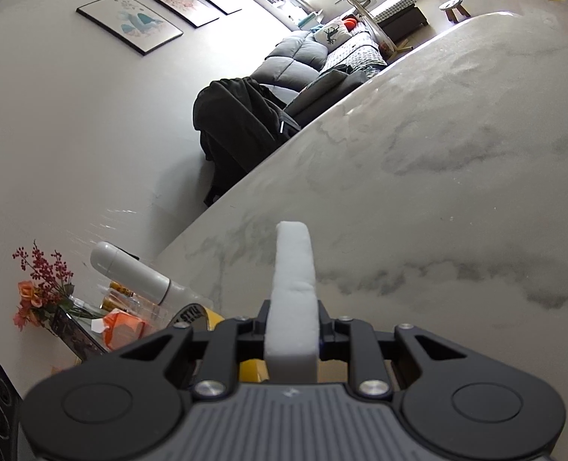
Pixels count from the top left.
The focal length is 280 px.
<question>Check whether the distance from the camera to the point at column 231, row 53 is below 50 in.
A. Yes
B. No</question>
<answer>B</answer>
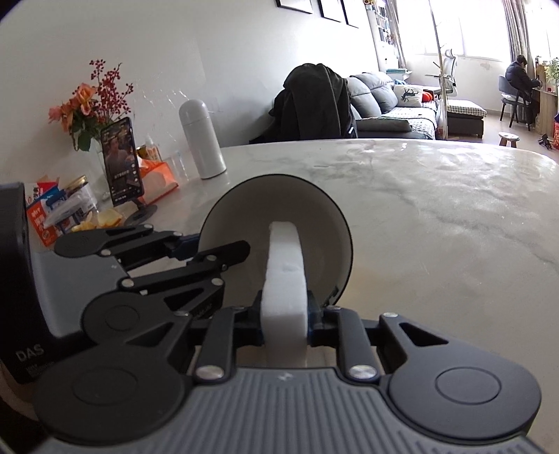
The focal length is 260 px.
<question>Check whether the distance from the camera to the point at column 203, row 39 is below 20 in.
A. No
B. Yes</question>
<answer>A</answer>
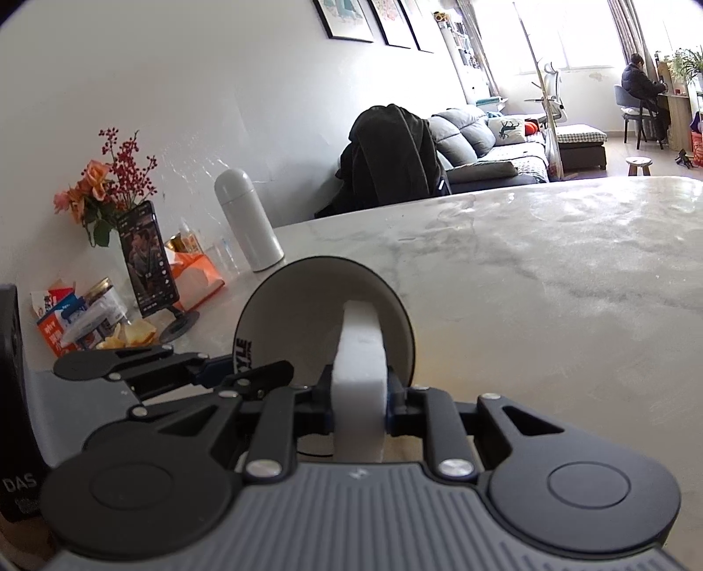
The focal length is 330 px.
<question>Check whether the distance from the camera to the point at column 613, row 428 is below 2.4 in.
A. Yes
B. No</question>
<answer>B</answer>
